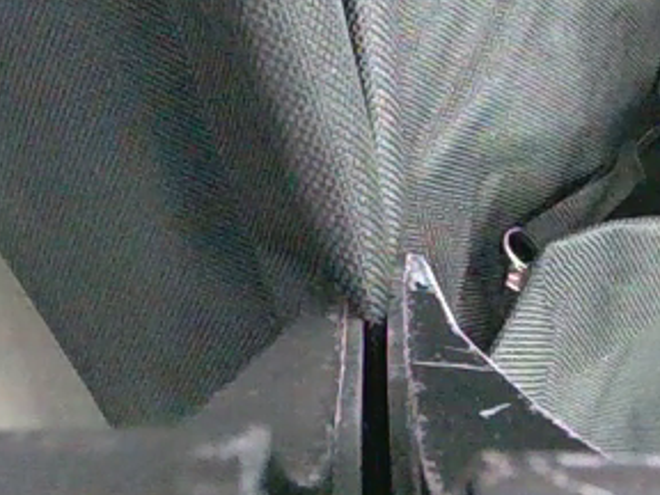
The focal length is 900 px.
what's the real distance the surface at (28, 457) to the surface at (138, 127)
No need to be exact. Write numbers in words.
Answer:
Four inches
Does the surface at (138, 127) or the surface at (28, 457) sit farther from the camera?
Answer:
The surface at (138, 127)
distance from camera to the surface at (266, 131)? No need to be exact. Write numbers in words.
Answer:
Four inches
